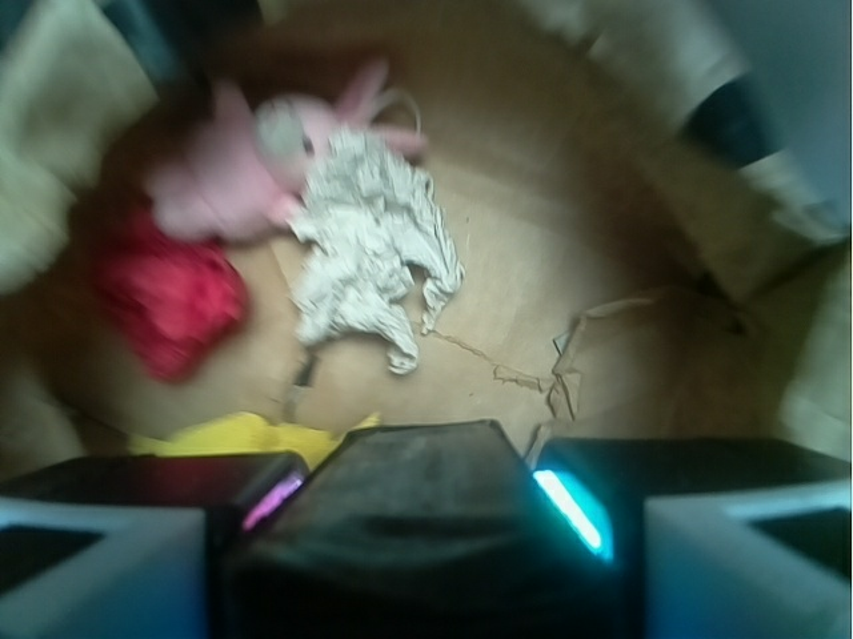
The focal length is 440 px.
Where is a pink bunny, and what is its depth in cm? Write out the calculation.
Position in the image: (235, 183)
Edges: (153, 206), (381, 90)
Span in pixels = sqrt((381 - 153)^2 + (206 - 90)^2) = 256 px
True span: about 9.6 cm
Depth = focal length * true span / span in pixels = 440 * 9.6 / 256 = 16.5 cm
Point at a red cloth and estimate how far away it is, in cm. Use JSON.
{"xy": [173, 293], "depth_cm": 14.8}
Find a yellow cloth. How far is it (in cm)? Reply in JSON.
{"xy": [241, 433], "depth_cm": 17.6}
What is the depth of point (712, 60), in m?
0.095
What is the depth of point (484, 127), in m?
0.182
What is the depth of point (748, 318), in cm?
13.4
